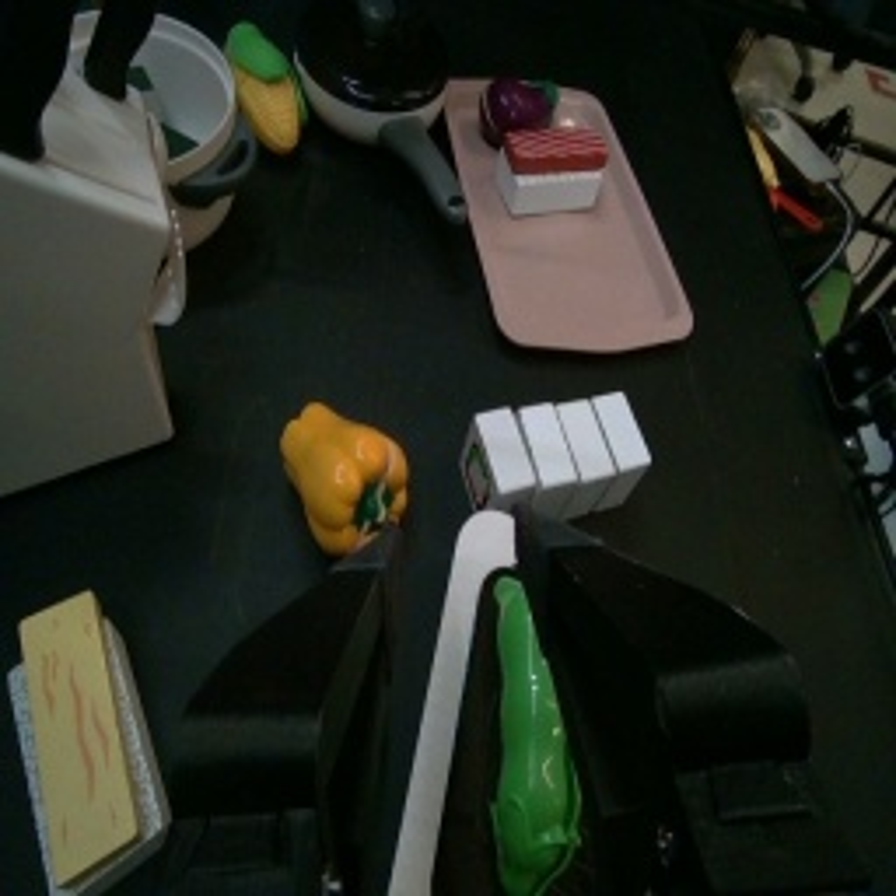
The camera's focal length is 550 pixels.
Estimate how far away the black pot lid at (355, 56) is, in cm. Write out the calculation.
Actual size ≈ 10.4 cm
Edge pixels: (299, 56), (446, 56)
Apparent size = 446 − 299 = 147 px
Distance from the camera = focal length × actual size / apparent size = 550 × 10.4 / 147 = 38.9 cm
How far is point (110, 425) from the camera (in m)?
0.249
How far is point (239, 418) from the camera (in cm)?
28.7
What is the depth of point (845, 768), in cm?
27.1
